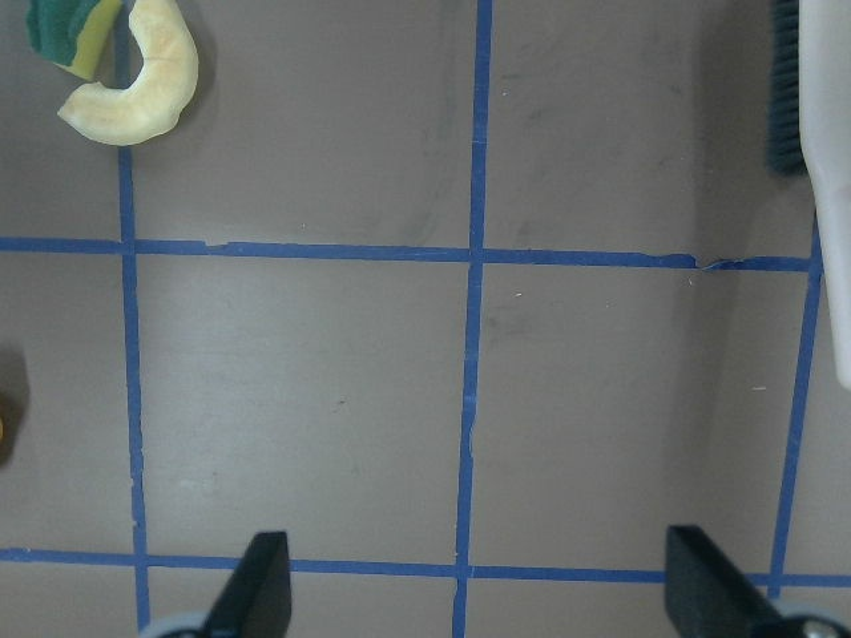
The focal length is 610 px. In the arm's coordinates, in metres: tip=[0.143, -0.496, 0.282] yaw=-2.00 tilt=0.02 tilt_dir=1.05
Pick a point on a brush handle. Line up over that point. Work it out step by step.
Brush handle: at (819, 140)
Spot straight below the gripper: (454, 363)
Error right in the picture ≈ 0.218 m
Error up in the picture ≈ 0.143 m
Picture right, in the arm's axes = (cos(yaw), sin(yaw)) = (cos(-2.00), sin(-2.00)) = (-0.416, -0.909)
Picture up, in the arm's axes = (-sin(yaw), cos(yaw)) = (0.909, -0.416)
Move = error right · picture right + error up · picture up = 0.218 · (-0.416, -0.909) + 0.143 · (0.909, -0.416) = (0.039, -0.258) m
Target = tip + move = (0.143, -0.496) + (0.039, -0.258) = (0.182, -0.754) m
Distance to move = √(0.039² + (-0.258)²) = 0.261 m
Lined up already (within 0.02 m)? 0.261 ≥ 0.02, so no
